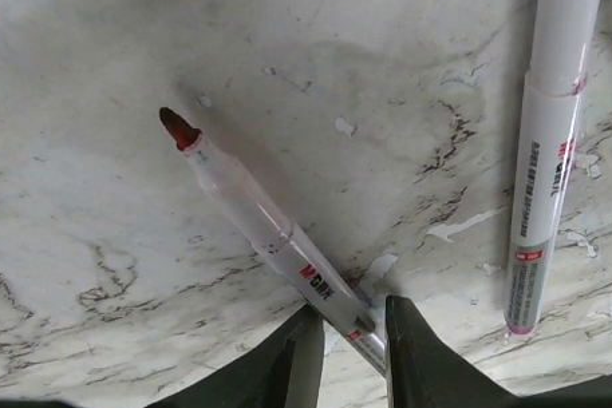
**Question:** Suppose someone exchanges the positions of the red-tipped pen at (247, 202) and the purple-banded pen at (549, 130); where would the purple-banded pen at (549, 130) sit relative to the red-tipped pen at (247, 202) in the photo, left or right? Return JSON.
**Answer:** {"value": "left"}

**Question:** Suppose the purple-banded pen at (549, 130) gets flicked horizontally so it crosses the whole picture before leaving. Does it go left or right? Return JSON.
**Answer:** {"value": "left"}

**Question:** Taking image rows numbered from the top, is the row of the red-tipped pen at (247, 202) minus the row of the purple-banded pen at (549, 130) negative or positive? Return JSON.
**Answer:** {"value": "positive"}

